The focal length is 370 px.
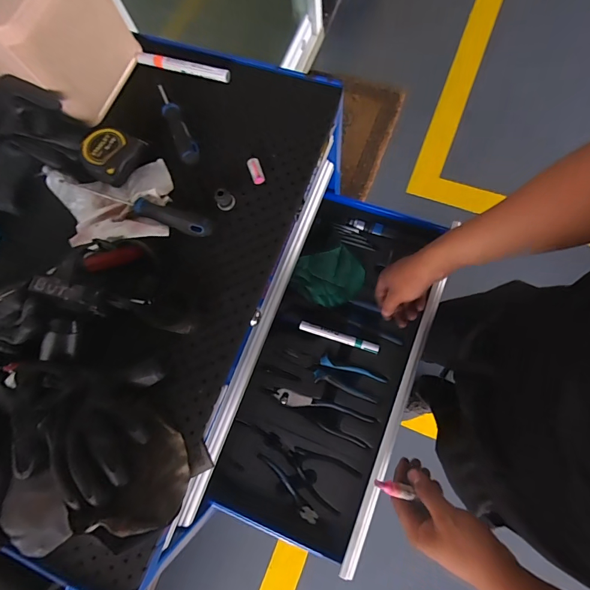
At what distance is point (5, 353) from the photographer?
42.1 cm

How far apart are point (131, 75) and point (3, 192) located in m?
0.242

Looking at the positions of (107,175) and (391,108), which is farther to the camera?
(391,108)

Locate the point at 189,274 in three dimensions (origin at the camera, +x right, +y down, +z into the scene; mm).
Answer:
(-133, -26, 460)

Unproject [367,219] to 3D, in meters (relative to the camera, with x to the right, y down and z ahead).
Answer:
(0.139, -0.145, 0.703)

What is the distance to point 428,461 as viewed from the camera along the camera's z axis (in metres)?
1.164

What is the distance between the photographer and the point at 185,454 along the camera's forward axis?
40.5cm

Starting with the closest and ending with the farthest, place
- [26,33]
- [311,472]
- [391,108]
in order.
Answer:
[26,33] → [311,472] → [391,108]

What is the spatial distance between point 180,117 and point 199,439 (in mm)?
415

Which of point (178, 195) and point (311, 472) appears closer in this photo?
point (178, 195)

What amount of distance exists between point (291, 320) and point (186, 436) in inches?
11.62

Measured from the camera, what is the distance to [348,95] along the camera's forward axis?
1543 mm

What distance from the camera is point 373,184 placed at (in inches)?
57.85

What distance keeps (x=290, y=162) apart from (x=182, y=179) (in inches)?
5.74

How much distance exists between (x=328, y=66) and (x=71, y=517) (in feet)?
6.330

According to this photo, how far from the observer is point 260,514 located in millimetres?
595

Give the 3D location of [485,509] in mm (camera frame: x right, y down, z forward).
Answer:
(269, 303, 517)

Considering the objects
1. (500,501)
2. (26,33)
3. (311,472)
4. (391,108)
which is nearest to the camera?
(26,33)

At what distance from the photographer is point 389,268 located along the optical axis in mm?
563

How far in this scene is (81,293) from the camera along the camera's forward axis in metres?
0.395

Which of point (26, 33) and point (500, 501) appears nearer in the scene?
point (26, 33)

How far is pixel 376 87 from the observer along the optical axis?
4.841 feet

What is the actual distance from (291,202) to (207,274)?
14.0cm
